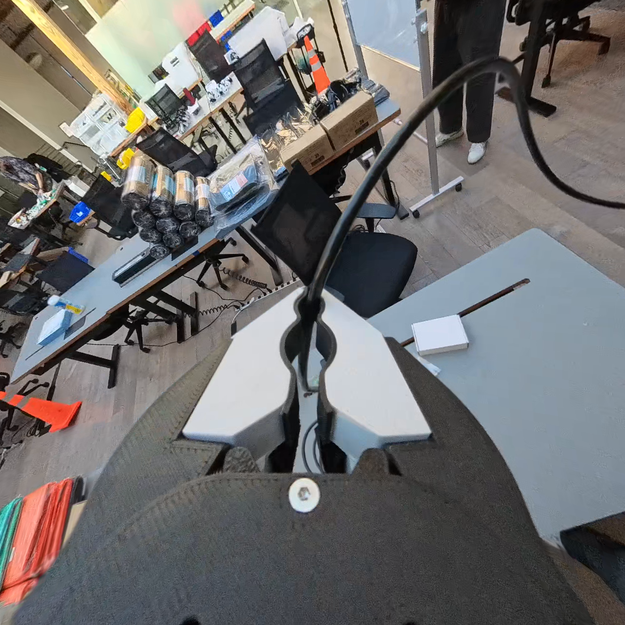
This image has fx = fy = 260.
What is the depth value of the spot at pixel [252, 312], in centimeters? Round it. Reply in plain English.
In this image, the depth of the spot at pixel [252, 312] is roughly 248 cm.
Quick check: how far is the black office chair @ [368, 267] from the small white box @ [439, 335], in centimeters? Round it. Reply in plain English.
The distance from the black office chair @ [368, 267] to the small white box @ [439, 335] is 69 cm.
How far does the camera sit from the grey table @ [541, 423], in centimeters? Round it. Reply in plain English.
Looking through the camera, the grey table @ [541, 423] is about 72 cm away.
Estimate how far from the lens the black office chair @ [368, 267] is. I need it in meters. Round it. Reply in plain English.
The black office chair @ [368, 267] has a depth from the camera of 1.49 m.
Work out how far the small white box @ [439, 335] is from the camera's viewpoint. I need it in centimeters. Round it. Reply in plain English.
The small white box @ [439, 335] appears at a camera distance of 89 cm.
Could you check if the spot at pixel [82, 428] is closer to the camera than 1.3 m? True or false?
False.
